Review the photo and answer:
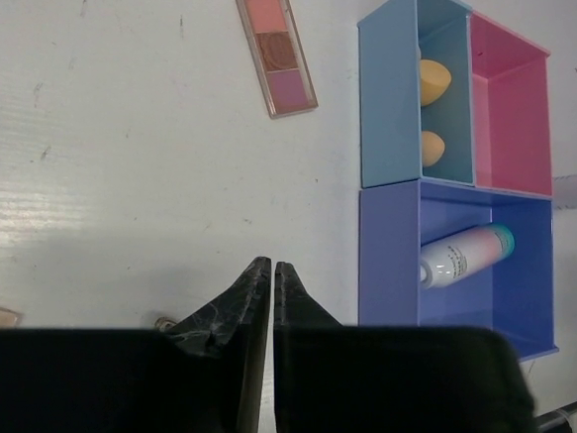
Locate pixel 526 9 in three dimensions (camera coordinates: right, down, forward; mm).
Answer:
(347, -302, 570)

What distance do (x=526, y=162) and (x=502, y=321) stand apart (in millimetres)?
190

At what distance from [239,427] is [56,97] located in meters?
0.25

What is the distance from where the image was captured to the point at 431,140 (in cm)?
35.1

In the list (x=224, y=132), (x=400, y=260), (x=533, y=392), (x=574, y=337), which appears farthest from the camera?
(x=574, y=337)

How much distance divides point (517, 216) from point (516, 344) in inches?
5.74

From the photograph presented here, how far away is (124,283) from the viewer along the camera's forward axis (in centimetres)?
25.5

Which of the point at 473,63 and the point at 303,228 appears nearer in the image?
the point at 303,228

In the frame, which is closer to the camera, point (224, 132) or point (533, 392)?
point (224, 132)

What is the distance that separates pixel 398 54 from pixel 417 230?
15.4 centimetres

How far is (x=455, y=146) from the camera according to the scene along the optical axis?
36.5cm

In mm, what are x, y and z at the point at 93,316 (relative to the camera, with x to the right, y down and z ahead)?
(-124, 64, 244)

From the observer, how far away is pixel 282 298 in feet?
0.33

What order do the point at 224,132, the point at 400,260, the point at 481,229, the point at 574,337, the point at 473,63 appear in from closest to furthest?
the point at 224,132 → the point at 400,260 → the point at 481,229 → the point at 473,63 → the point at 574,337

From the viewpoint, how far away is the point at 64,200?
0.24 meters

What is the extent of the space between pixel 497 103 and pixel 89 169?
46.9cm

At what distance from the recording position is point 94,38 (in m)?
0.26

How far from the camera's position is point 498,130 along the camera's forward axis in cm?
48.3

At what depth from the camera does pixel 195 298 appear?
0.28 m

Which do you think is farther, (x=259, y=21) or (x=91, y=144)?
(x=259, y=21)

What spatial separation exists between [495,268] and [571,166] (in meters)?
0.28

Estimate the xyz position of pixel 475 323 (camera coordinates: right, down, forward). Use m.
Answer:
(0.221, 0.126, 0.454)

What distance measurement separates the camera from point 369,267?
35.2cm
